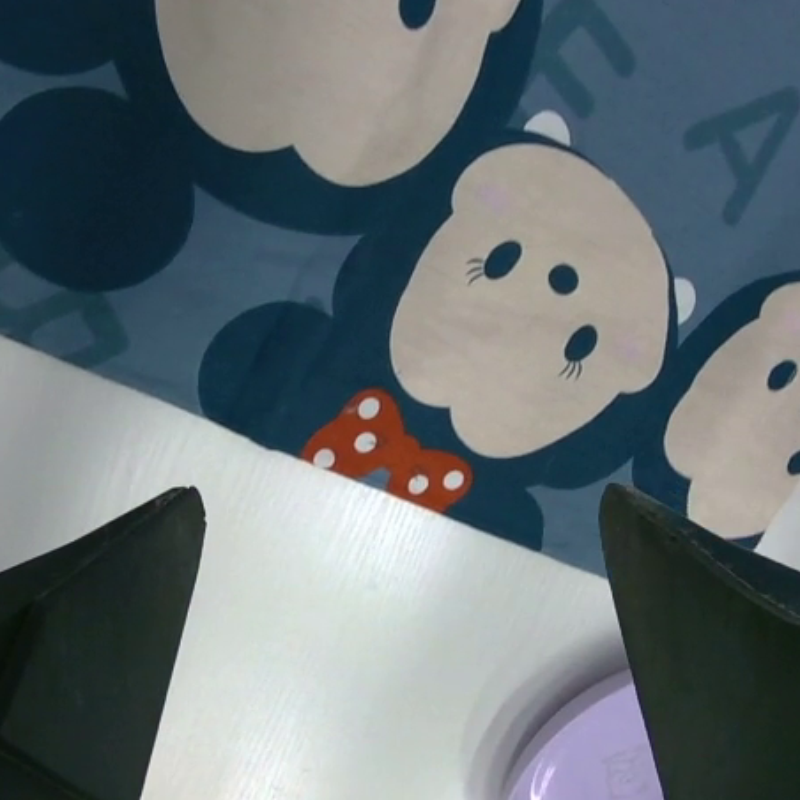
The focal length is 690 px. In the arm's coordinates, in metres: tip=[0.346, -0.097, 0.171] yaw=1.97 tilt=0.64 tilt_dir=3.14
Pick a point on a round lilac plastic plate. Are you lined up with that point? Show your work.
Round lilac plastic plate: at (584, 777)
Going straight down, the gripper lands at: (300, 360)
Error right in the picture ~ 0.163 m
Error up in the picture ~ -0.272 m
Picture right, in the arm's axes = (cos(yaw), sin(yaw)) = (cos(1.97), sin(1.97)) = (-0.389, 0.921)
Picture up, in the arm's axes = (-sin(yaw), cos(yaw)) = (-0.921, -0.389)
Move = error right * picture right + error up * picture up = 0.163 * (-0.389, 0.921) + (-0.272) * (-0.921, -0.389) = (0.187, 0.256) m
Goal = tip + move = (0.346, -0.097) + (0.187, 0.256) = (0.533, 0.159) m
Length of the move = sqrt(0.187**2 + 0.256**2) = 0.317 m
Lined up (within 0.02 m)? 0.317 >= 0.02, so no
